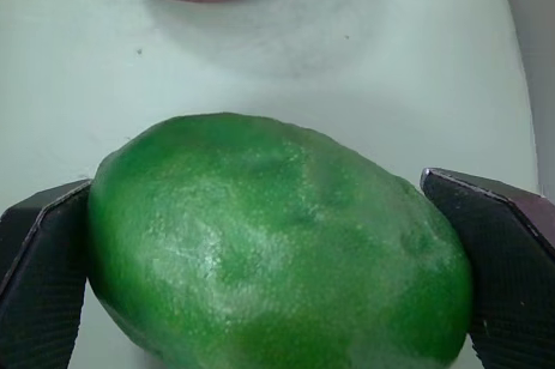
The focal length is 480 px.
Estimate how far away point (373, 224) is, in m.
0.069
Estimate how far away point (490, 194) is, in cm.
7.7
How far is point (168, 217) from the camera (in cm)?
7.1
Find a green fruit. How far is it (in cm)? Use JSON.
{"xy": [283, 270], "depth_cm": 6.4}
